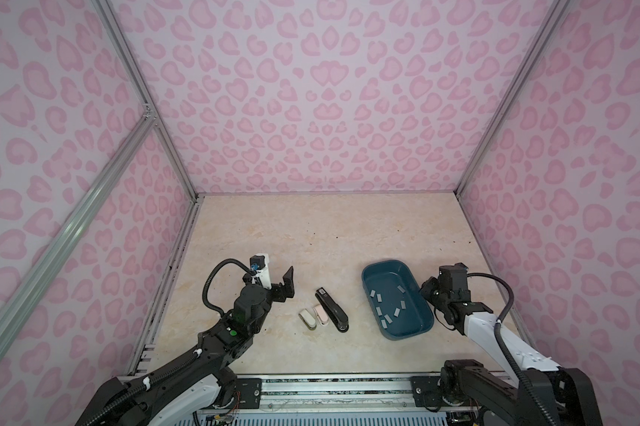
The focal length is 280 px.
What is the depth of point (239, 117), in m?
0.995
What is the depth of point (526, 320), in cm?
90.7
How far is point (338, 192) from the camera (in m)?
1.263
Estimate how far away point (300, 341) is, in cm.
83.9
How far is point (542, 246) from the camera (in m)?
0.845
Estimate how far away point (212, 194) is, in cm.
125.7
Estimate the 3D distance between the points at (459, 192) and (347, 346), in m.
0.848
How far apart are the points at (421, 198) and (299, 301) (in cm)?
69.2
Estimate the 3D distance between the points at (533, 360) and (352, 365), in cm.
46.2
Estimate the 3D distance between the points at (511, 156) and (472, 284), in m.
0.462
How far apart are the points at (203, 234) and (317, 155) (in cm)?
55.5
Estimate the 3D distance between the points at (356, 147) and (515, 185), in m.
0.563
